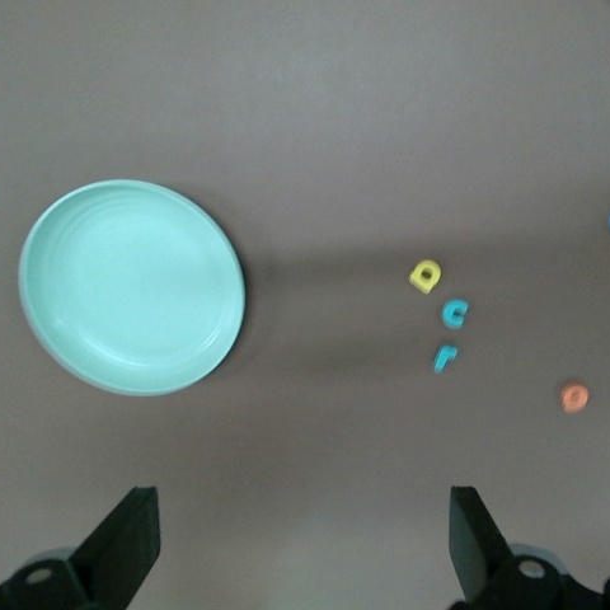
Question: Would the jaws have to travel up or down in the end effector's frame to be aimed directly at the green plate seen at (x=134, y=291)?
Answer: up

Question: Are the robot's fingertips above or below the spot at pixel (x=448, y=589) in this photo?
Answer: above

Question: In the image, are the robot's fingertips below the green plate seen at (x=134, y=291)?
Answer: yes

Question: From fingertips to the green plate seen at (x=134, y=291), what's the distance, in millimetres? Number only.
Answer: 355

